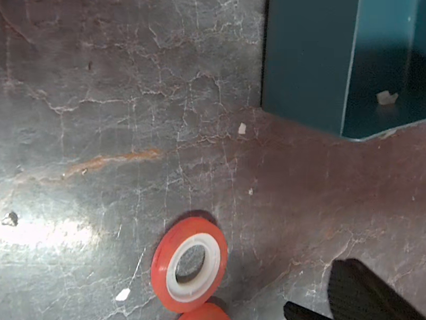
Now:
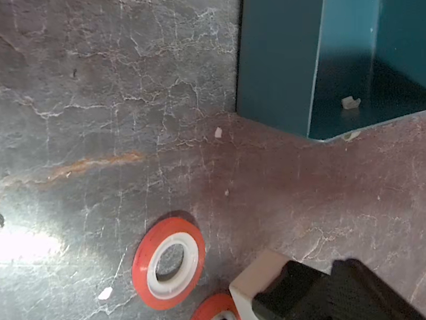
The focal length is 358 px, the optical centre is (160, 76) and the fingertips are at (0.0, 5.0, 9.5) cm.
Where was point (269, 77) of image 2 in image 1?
[298, 70]
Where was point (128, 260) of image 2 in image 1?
[146, 261]
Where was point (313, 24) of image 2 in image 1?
[348, 12]
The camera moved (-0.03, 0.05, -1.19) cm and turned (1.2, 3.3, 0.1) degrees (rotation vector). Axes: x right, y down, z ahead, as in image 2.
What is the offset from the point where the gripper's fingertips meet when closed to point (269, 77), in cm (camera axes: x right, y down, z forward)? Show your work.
In image 1: (298, 70)
Lens distortion: small
Corrected for the turn = (298, 70) rotated by (-1.2, -3.3, -0.1) degrees = (275, 77)
Disparity in x = 275 - 269 = 6 px, too small to triangulate
Depth by eye ≈ 22.4 cm
Right of the camera = (x - centre x) · depth / focal length = (269 - 160) · 22.4 / 358 = 6.8 cm
Down from the camera = (y - centre y) · depth / focal length = (77 - 76) · 22.4 / 358 = 0.1 cm
From the fingertips = (right, down, depth) - fingertips = (6.8, 0.1, 22.4) - (0.0, 5.0, 9.5) = (6.8, -4.9, 12.9) cm
Between the fingers? no
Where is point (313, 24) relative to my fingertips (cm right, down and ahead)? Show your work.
In image 1: (348, 12)
Lens distortion: small
Corrected for the turn = (348, 12) rotated by (-1.2, -3.3, -0.1) degrees = (322, 21)
Disparity in x = 322 - 313 = 9 px, too small to triangulate
Depth by eye ≈ 19.7 cm
Right of the camera ≈ 8.4 cm
Down from the camera ≈ -2.7 cm
From the fingertips = (right, down, depth) - fingertips = (8.4, -2.7, 19.7) - (0.0, 5.0, 9.5) = (8.4, -7.7, 10.2) cm
Between the fingers? no
